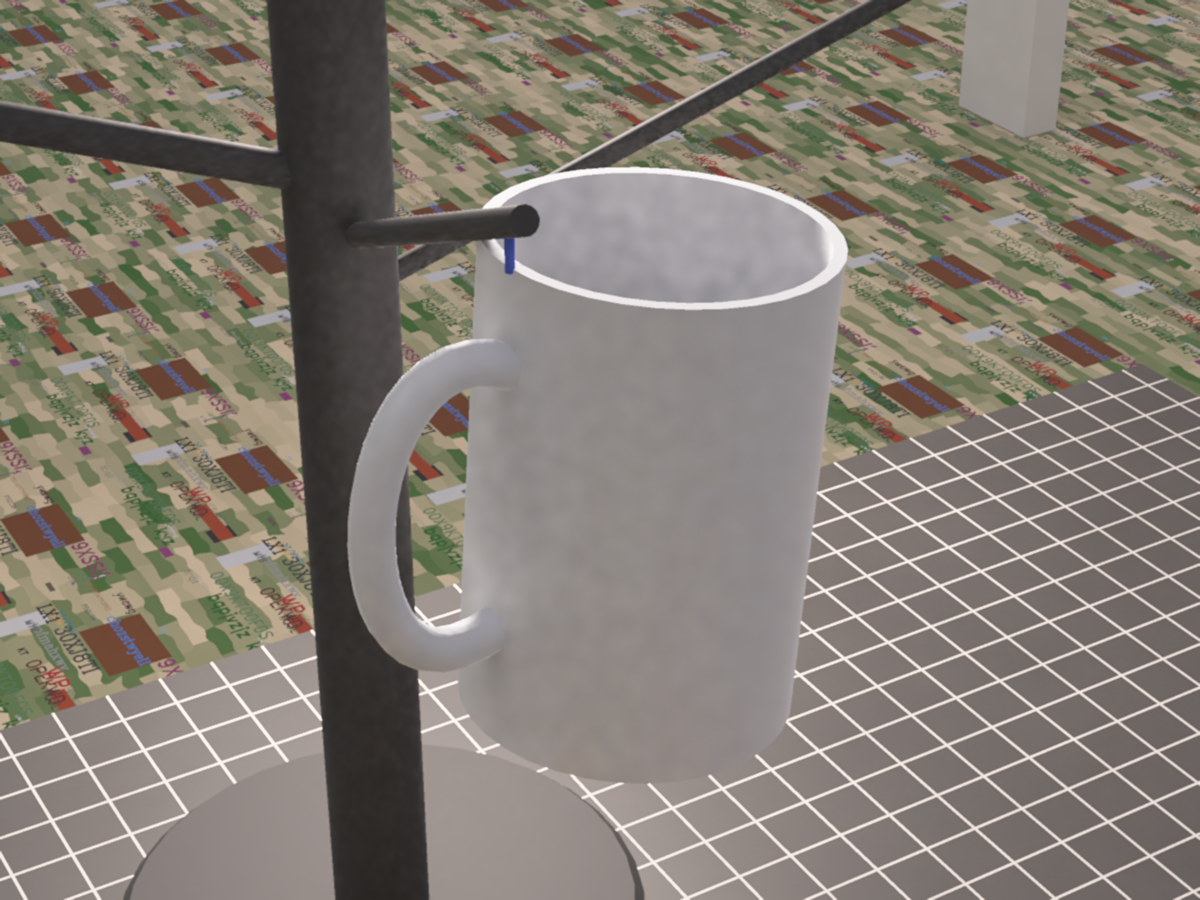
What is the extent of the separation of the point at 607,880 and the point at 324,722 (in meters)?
0.107

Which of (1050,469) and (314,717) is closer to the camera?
(314,717)

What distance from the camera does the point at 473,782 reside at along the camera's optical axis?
725 mm

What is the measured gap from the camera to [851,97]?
313.8cm

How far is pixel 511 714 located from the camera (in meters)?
0.506

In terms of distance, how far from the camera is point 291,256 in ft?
1.843

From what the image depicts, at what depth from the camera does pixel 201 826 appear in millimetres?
706

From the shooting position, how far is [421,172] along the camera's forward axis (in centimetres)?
291.3

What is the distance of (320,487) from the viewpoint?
1.940 ft

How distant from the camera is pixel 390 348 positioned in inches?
22.65

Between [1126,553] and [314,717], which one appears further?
[1126,553]

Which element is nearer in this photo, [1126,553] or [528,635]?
[528,635]

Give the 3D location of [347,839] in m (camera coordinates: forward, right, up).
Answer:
(0.650, -0.072, -0.111)

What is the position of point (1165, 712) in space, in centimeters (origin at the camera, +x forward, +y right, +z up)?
(78.0, 19.4, -9.0)

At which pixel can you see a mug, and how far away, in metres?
[624,473], 0.468 metres

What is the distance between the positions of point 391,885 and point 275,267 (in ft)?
6.784

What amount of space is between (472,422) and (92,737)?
32.4 cm

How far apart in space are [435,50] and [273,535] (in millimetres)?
1314
